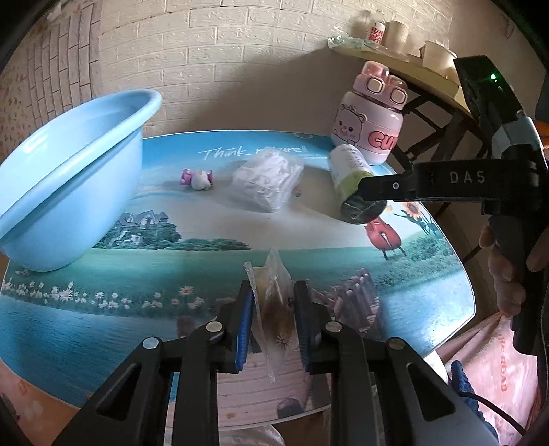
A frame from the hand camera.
Query: From where the camera sits, does point (245, 59) lie nearer than point (160, 305)? Reply YES or NO.
Result: NO
Query: From where the camera sits, does point (341, 390) lie nearer than point (129, 296)? Reply YES or NO.
Result: YES
Query: Which is further off, point (445, 189) or point (365, 247)?
Result: Point (365, 247)
Query: Please tell me the depth of point (380, 256) as seen from the camera.
Result: 181 millimetres
Query: Distance from point (129, 296) to point (380, 256)?
Result: 216 millimetres
Query: Give me the direct distance from point (341, 390) to point (245, 59).
Result: 809 millimetres
Query: Please give distance of point (160, 305) from point (365, 247).
Result: 180 millimetres
